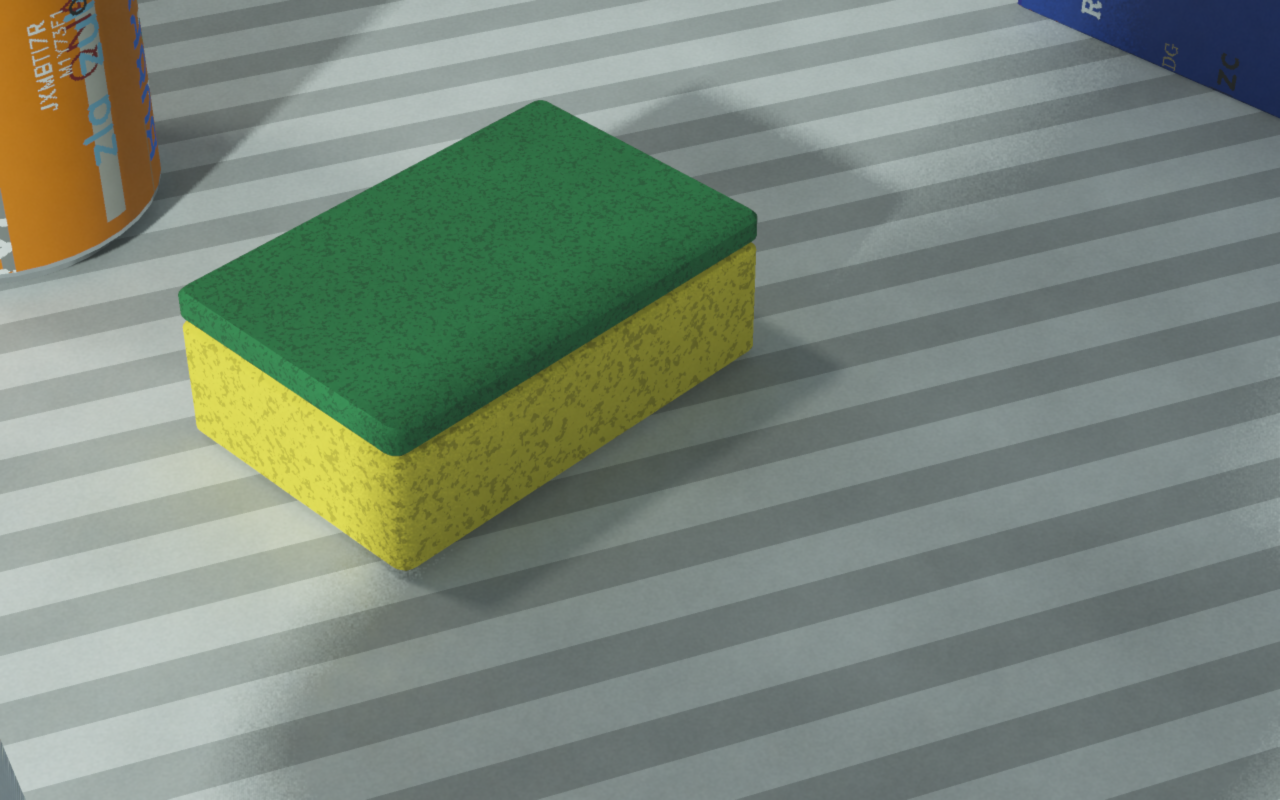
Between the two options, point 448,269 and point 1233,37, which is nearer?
point 448,269

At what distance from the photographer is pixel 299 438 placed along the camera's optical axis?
1.380ft

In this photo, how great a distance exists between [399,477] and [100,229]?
0.114 meters

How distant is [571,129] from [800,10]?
0.384 ft

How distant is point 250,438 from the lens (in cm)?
43.3

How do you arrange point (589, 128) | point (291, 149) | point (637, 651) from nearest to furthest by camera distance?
1. point (637, 651)
2. point (589, 128)
3. point (291, 149)

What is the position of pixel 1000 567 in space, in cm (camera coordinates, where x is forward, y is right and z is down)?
(42.1, 6.1, 2.8)

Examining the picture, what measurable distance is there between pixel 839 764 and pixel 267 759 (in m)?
0.089

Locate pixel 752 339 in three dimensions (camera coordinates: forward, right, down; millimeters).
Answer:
(464, 21, -11)

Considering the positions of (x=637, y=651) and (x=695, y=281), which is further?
(x=695, y=281)

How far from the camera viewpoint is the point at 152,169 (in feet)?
1.634

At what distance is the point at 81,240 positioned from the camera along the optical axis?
0.483m

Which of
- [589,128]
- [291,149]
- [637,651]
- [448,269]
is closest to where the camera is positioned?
[637,651]

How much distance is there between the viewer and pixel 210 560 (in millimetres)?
422

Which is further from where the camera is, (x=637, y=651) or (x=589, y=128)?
(x=589, y=128)

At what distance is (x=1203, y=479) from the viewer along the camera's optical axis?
0.439 meters

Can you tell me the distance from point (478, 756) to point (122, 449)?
0.101 meters

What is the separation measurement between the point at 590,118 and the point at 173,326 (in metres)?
0.108

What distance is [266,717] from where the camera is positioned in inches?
15.49

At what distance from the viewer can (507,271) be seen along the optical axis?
43.3 centimetres

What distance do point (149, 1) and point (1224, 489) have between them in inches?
10.83

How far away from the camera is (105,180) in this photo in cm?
48.1

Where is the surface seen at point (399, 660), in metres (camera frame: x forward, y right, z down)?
(0.403, -0.039, 0.042)
